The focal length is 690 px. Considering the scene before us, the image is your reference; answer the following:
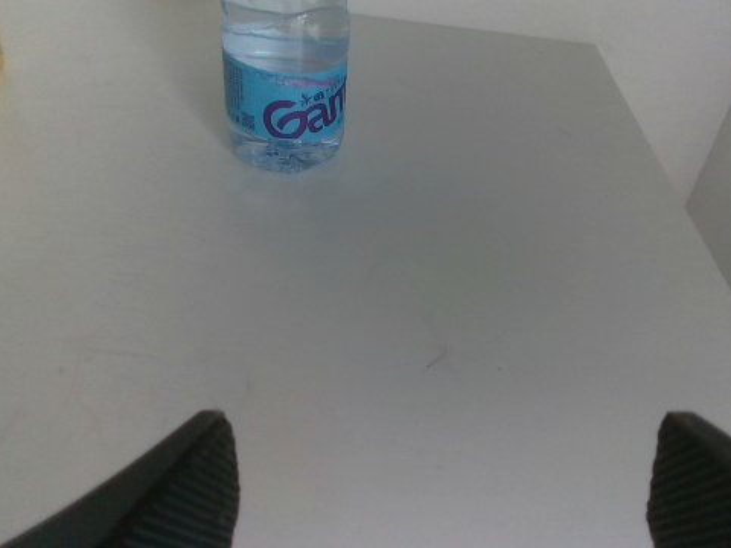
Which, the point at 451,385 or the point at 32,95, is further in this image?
the point at 32,95

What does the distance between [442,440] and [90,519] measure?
0.19 metres

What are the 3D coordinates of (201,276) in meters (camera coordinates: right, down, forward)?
(-0.075, 0.001, 0.322)

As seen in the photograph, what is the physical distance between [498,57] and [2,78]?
36.7 centimetres

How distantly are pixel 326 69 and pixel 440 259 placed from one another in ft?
0.38

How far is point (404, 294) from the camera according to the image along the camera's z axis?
0.32 meters

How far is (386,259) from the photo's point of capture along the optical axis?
34.4 centimetres

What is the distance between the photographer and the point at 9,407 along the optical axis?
0.26 metres

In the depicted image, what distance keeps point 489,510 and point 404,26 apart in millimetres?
474

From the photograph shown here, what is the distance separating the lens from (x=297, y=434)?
10.07 inches

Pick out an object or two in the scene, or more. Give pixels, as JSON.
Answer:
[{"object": "water bottle", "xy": [284, 84]}]

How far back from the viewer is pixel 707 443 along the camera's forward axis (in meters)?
0.10

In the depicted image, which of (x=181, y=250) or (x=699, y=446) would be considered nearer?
(x=699, y=446)

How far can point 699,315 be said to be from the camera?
0.33 metres

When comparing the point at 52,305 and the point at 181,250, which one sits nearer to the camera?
the point at 52,305

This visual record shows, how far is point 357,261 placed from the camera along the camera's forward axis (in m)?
0.34

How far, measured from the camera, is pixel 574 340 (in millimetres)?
309

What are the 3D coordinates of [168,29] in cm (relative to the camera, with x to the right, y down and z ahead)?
(-15.2, -18.9, 54.3)
